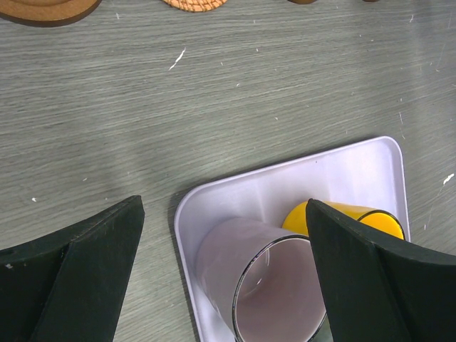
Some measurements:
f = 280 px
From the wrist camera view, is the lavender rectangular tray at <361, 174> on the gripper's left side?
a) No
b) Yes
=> a)
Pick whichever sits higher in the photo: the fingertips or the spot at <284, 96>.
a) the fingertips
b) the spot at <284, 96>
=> b)
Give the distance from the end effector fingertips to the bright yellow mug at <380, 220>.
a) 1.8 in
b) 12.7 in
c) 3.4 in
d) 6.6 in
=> d)
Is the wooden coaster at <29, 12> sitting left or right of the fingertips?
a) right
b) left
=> b)
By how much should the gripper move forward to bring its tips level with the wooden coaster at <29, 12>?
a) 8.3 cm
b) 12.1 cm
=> b)
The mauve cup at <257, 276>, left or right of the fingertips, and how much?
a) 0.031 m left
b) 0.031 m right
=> b)
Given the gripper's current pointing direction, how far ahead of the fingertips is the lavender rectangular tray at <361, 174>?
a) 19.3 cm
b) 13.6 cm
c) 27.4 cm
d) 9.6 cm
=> b)
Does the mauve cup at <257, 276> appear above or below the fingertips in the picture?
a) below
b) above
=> a)
